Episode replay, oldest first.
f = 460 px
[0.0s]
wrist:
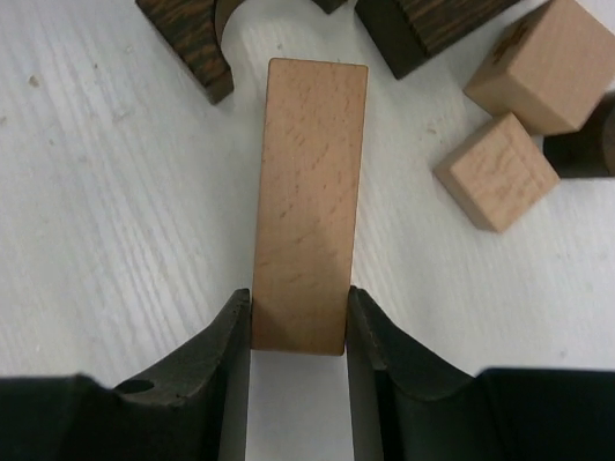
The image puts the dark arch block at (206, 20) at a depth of 5 inches.
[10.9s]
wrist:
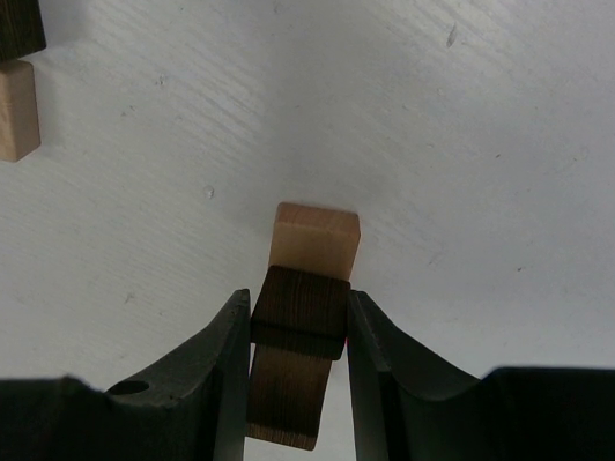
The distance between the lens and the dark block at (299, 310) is 6 inches.
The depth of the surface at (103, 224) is 7 inches.
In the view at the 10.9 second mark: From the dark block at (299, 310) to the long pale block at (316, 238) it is 1 inch.
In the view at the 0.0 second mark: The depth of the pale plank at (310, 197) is 5 inches.
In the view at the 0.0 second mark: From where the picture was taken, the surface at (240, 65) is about 6 inches away.
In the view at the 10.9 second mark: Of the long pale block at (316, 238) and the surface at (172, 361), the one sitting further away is the long pale block at (316, 238).
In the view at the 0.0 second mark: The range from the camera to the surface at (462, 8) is 5 inches.
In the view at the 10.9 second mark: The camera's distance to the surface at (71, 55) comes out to 5 inches.
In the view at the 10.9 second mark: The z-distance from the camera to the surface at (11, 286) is 7 inches.
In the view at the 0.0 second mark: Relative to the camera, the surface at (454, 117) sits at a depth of 6 inches.
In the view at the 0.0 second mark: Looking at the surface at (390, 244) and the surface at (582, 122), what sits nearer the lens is the surface at (582, 122).
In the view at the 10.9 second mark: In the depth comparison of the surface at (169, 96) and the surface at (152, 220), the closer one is the surface at (169, 96).
